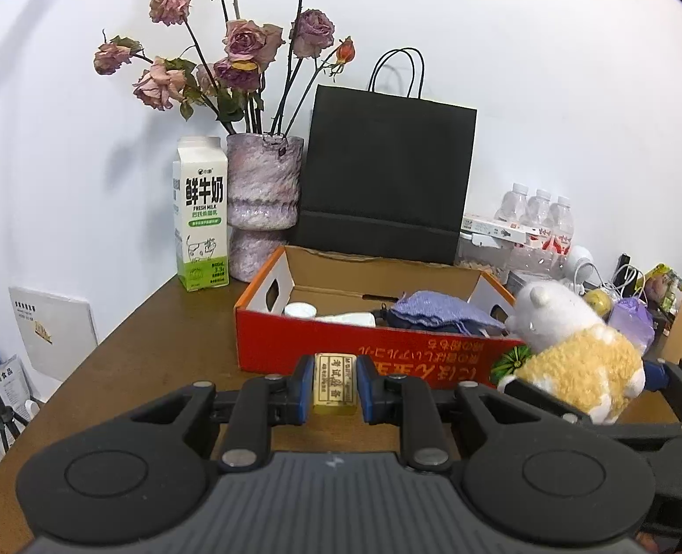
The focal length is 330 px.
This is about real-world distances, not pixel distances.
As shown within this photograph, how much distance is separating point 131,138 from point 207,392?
2.242ft

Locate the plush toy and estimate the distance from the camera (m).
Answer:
(574, 355), 0.137 m

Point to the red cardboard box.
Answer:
[373, 347]

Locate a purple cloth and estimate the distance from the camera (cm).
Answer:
[438, 312], 34.3 cm

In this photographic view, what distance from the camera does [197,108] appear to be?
526 mm

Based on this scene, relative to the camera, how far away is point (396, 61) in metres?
0.502

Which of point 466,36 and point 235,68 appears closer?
point 235,68

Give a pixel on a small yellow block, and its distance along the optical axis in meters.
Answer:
(335, 380), 0.129 meters

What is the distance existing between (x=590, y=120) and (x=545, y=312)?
669 mm

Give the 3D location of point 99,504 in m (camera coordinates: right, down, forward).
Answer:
(-0.042, 0.040, 0.034)

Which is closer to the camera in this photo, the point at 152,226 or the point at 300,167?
the point at 300,167

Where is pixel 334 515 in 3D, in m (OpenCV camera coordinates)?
(-0.001, 0.039, 0.043)

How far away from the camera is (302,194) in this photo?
1.588ft

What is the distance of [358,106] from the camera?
0.442m

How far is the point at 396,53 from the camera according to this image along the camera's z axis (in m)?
0.496

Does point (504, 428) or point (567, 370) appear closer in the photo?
point (504, 428)

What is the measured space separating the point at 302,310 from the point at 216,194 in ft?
0.703

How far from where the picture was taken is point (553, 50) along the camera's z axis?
0.466 metres

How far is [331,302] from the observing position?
1.610 feet

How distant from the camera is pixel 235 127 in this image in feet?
1.479

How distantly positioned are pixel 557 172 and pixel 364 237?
46.5 centimetres
